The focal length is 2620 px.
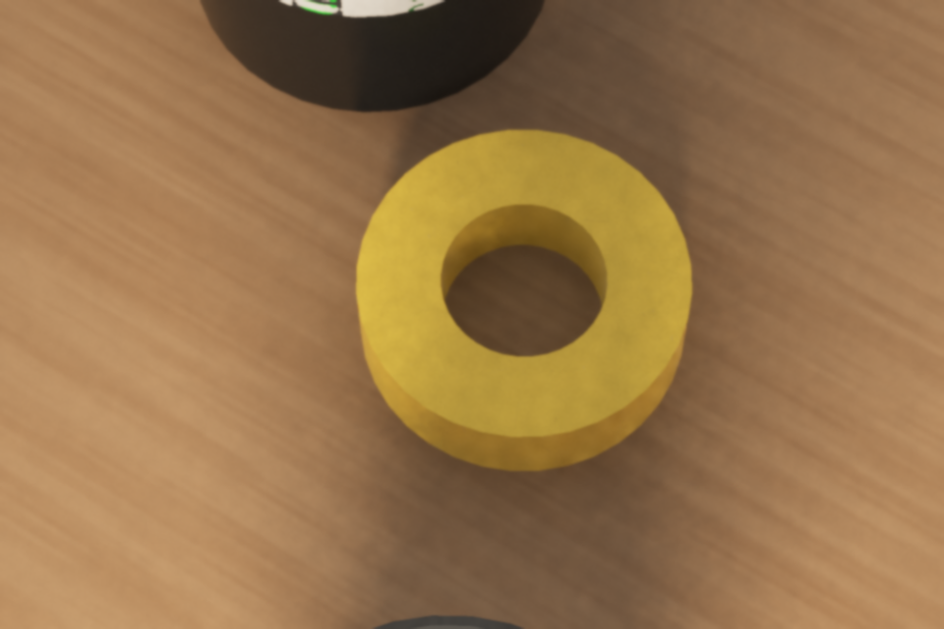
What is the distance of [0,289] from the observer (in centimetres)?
52.2

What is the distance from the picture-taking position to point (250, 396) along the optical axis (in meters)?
0.51

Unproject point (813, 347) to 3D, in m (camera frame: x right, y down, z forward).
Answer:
(0.067, 0.006, 0.517)

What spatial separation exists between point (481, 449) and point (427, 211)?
48 mm

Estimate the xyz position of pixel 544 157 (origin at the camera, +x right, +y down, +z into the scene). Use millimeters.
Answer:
(14, -31, 512)

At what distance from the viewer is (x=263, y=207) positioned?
0.53 metres

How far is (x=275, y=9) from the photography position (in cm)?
50.7

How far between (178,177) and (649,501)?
117mm

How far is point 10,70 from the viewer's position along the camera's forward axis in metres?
0.54

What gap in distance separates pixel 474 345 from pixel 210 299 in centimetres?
5.9

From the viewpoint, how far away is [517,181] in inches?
20.08

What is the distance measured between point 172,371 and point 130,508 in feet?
0.10

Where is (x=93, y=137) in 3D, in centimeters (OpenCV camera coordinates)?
(-7.7, -3.6, 53.6)

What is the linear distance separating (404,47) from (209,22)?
51mm

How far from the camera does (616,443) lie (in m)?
0.51

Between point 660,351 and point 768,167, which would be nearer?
point 660,351

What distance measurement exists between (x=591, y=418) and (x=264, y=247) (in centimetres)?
8.0

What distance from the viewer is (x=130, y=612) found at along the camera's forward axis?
1.628ft

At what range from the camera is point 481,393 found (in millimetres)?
493
